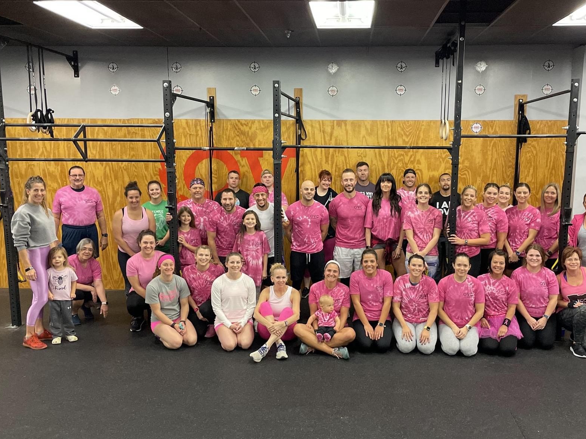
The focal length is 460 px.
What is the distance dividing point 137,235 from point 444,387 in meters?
3.26

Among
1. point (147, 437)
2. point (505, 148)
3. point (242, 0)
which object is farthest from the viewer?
point (505, 148)

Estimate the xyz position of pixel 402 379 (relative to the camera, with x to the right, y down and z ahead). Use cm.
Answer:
(84, 122, 348)

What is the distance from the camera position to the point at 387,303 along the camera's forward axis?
4016mm

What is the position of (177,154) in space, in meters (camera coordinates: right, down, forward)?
(-1.47, -0.83, 5.99)

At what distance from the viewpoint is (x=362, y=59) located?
18.7 feet

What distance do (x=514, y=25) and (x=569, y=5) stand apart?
753 mm

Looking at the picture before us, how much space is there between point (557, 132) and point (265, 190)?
3650 mm

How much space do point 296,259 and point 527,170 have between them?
3118 millimetres

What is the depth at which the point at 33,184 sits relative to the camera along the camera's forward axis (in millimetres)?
4305

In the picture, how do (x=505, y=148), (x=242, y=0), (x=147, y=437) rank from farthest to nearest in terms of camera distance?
(x=505, y=148) → (x=242, y=0) → (x=147, y=437)

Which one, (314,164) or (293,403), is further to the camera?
(314,164)

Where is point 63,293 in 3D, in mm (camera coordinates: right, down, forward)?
(-2107, 682, 4386)

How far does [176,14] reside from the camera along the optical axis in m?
4.30

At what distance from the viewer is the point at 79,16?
4469 millimetres

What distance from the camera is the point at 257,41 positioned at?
5.44m

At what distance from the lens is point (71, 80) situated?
239 inches

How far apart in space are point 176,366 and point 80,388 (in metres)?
0.70

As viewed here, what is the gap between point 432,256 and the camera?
4.45 metres

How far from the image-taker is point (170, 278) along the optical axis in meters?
4.21

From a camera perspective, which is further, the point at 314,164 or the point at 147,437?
the point at 314,164

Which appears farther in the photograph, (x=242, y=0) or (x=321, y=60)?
(x=321, y=60)

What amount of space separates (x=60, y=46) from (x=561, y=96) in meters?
6.20
